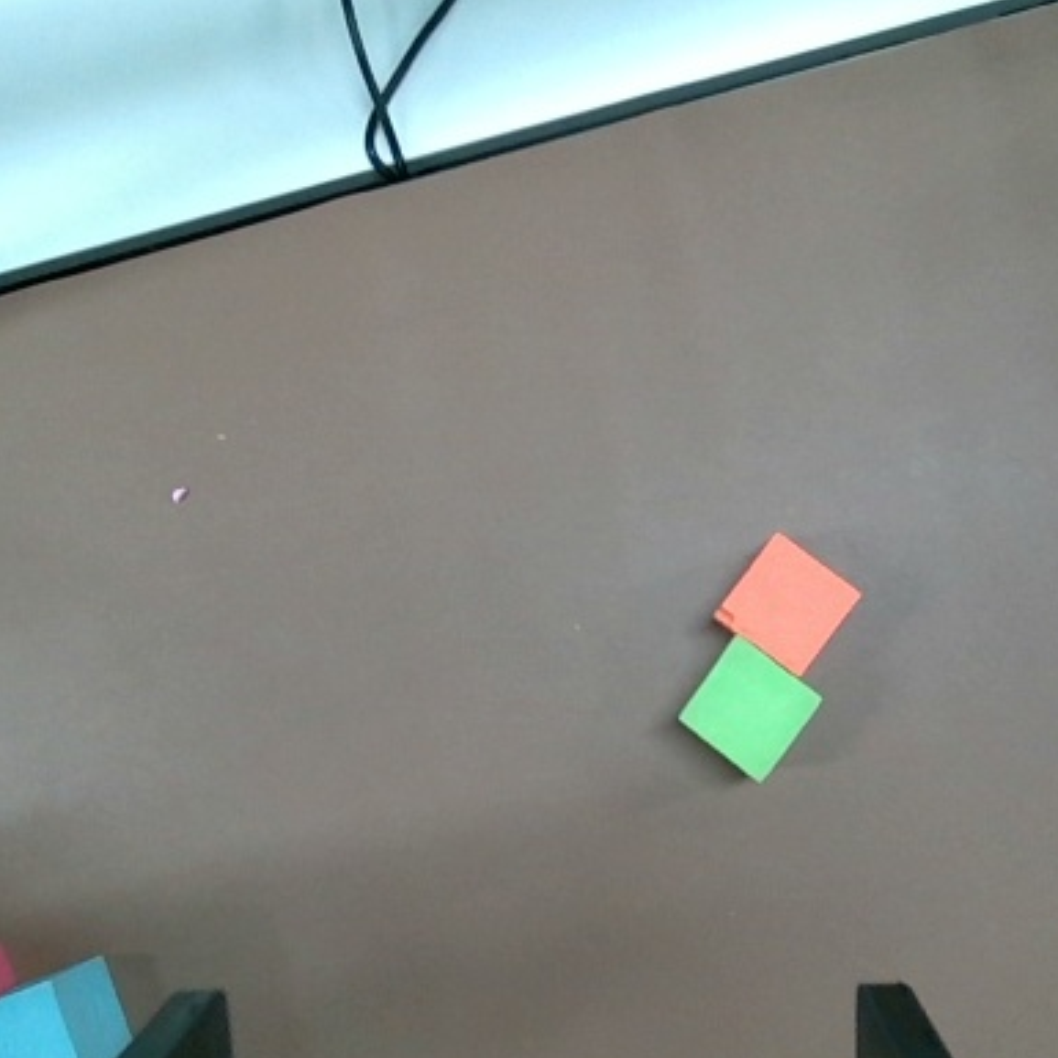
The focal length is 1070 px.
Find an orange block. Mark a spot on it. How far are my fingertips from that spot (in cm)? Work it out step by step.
Where the fingertips would meet: at (546, 1001), depth ≈ 16.4 cm
Orange block: at (790, 603), depth ≈ 59.4 cm
Ahead = object depth - fingertip depth = 59.4 - 16.4 = 43.0 cm
Right of the fingertips ≈ 10.8 cm
Down from the fingertips ≈ -6.6 cm
Distance = √(ahead² + right² + down²) = √(43.0² + 10.8² + (-6.6)²) = 44.8 cm
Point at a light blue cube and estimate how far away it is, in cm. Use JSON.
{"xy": [45, 1037], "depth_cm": 61.9}
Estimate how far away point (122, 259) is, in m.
0.697
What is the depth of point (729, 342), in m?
0.663
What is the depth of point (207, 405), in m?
0.687
